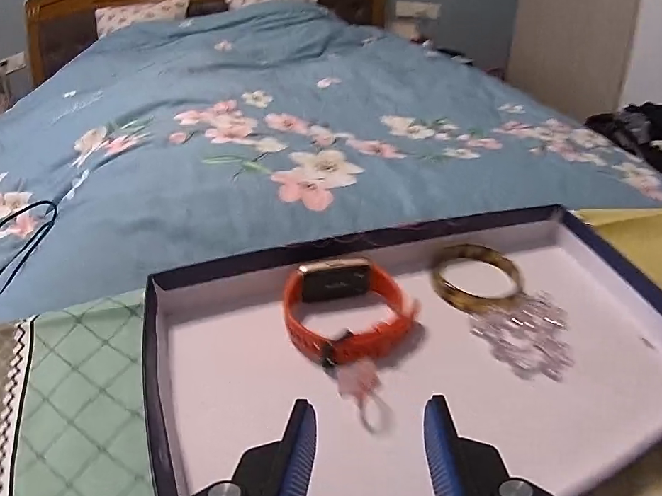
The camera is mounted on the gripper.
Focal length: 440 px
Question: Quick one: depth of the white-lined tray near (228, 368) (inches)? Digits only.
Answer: 8.4

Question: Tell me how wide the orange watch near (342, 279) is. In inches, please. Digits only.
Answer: 2.7

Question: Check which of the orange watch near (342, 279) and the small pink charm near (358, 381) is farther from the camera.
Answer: orange watch

